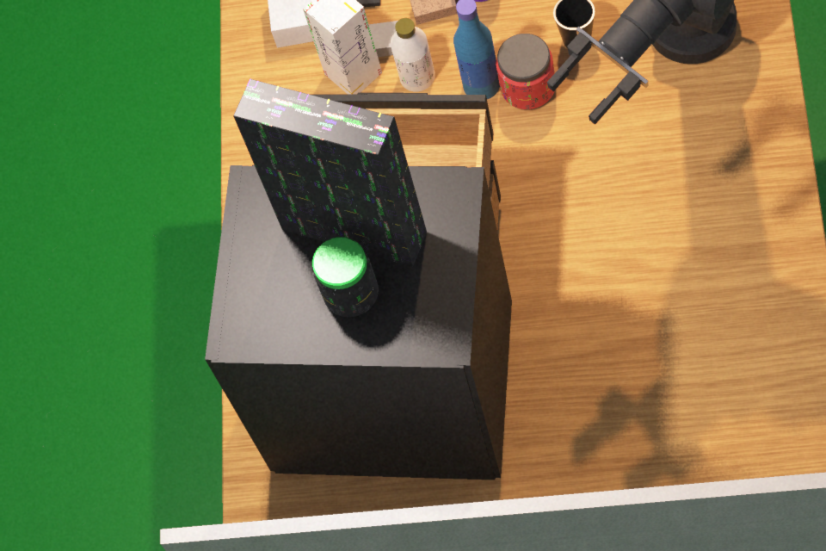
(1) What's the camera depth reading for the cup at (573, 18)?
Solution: About 3.19 m
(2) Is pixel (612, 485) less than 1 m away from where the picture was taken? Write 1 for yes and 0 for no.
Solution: 0
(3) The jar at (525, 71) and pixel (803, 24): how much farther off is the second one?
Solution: About 0.79 m
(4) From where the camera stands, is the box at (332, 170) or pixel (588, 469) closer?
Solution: The box at (332, 170)
